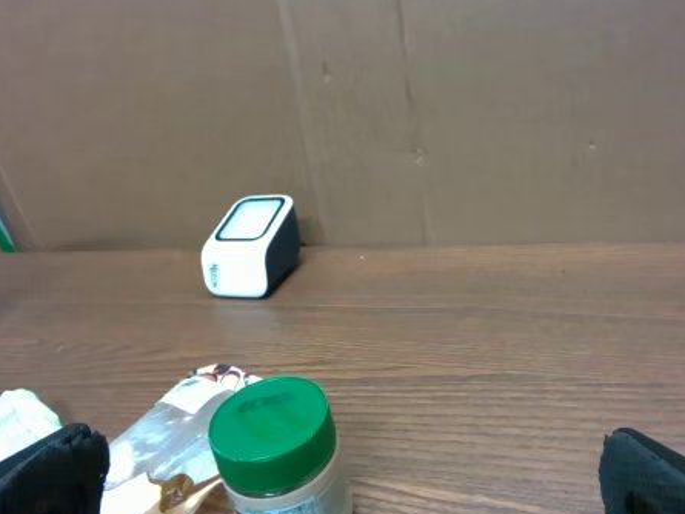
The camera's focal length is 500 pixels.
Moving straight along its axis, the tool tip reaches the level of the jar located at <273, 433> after 4.9 inches.
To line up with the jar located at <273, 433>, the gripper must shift left.
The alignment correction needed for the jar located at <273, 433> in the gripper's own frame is 1.8 inches left and 4.4 inches down.
